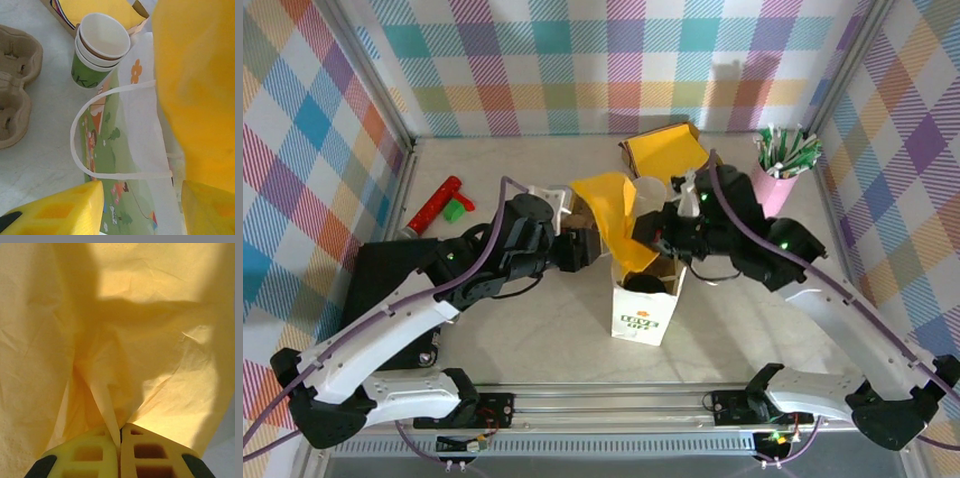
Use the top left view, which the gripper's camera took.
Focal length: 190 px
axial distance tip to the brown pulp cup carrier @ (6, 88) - 22.1 centimeters.
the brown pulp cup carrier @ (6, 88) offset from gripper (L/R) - Left by 21.1 centimeters.
